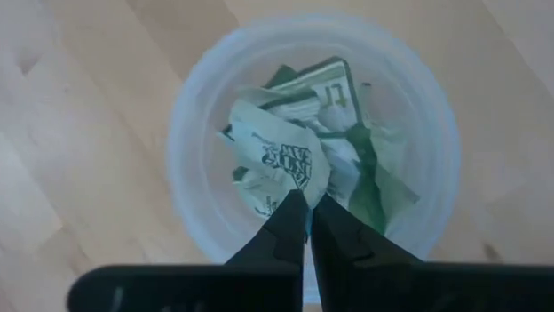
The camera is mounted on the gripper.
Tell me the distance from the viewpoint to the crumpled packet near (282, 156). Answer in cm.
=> About 11.4 cm.
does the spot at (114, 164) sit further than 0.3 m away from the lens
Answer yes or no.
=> No.
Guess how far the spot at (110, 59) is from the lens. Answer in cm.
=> About 17.6 cm.
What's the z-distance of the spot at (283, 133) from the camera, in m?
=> About 0.114 m.
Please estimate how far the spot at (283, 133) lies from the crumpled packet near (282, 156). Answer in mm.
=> About 9 mm.
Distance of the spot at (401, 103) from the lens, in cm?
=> About 13.7 cm.
